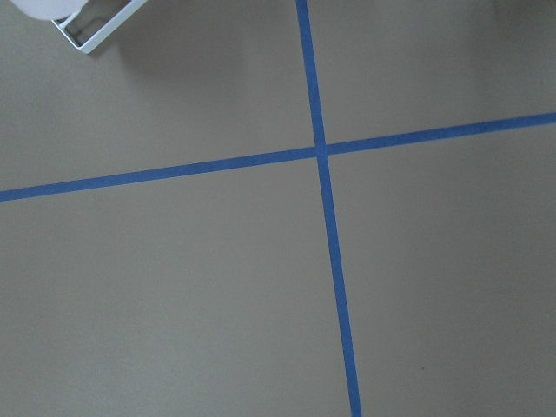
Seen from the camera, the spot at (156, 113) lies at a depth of 38.1 centimeters.
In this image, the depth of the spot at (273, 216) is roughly 38.3 centimeters.
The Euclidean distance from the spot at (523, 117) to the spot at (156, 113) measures 33.9 centimeters.
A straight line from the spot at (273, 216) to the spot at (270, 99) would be 10.9 centimeters long.
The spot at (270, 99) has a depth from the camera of 37.6 centimeters.
